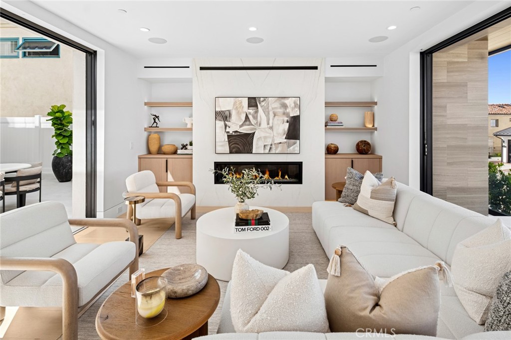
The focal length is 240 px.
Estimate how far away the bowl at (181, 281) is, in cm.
139.7
